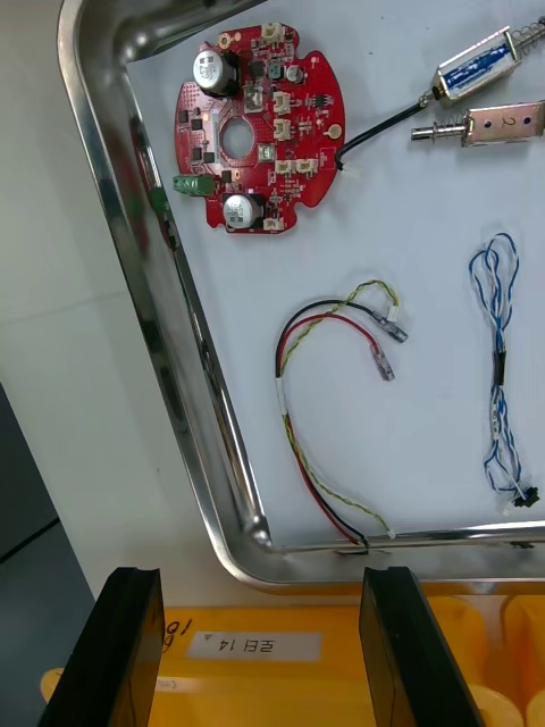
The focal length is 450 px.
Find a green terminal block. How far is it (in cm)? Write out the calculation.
Location: (195, 185)
Opposite edges: (174, 185), (216, 185)
Size in pixels = 216 - 174 = 42 px
True size ≈ 2.1 cm
Depth = focal length × true size / size in pixels = 450 × 2.1 / 42 = 22.5 cm
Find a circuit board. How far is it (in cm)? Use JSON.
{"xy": [295, 119], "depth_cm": 20.5}
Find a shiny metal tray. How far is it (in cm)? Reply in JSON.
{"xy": [95, 49], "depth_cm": 21.0}
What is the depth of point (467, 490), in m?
0.260
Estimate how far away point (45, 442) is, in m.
0.331
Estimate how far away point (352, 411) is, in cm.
26.1
